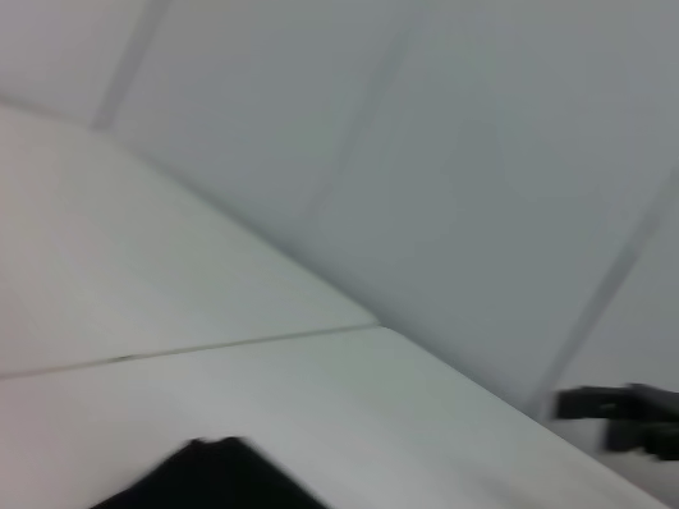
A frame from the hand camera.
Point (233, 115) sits 1.06 metres from the camera.
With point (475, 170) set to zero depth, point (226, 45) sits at 0.15 metres.
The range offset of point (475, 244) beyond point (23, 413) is 0.47 metres.
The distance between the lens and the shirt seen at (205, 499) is 0.44 metres.
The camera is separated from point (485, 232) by 0.91 metres.
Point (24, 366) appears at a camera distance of 0.48 metres.
